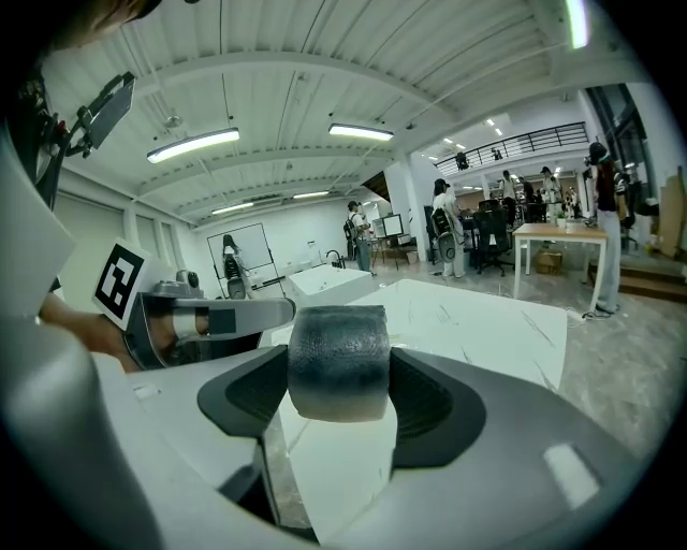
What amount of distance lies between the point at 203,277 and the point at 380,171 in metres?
6.183

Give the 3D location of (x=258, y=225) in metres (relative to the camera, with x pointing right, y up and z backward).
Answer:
(-1.760, 0.954, -3.155)

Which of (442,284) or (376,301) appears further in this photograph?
(442,284)

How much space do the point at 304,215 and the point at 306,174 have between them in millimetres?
1404

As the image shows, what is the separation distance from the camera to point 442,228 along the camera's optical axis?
7.140ft

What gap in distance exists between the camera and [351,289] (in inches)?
65.92

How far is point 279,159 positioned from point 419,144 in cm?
282.0

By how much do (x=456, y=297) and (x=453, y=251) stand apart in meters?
2.151

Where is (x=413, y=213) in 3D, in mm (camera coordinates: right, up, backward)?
(1709, 1351, -3559)

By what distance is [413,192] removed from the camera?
11.043ft

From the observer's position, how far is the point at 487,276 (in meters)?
2.007

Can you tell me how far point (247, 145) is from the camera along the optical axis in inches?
79.48

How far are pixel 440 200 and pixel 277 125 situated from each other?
2.658 meters

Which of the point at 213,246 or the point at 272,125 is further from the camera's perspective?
the point at 213,246

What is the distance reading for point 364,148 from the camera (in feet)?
10.441

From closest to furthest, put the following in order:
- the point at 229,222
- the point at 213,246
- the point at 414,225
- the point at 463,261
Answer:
1. the point at 463,261
2. the point at 213,246
3. the point at 414,225
4. the point at 229,222

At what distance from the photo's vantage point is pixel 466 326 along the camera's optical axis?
14.72 inches

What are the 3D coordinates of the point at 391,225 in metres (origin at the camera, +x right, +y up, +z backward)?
(1.059, 0.966, -3.327)

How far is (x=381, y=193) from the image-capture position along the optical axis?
5100 mm

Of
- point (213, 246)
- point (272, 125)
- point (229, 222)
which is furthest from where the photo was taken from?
point (229, 222)

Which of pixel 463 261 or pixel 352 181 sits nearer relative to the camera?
pixel 463 261

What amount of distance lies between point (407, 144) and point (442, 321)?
4058 mm

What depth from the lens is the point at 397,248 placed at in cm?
420.3
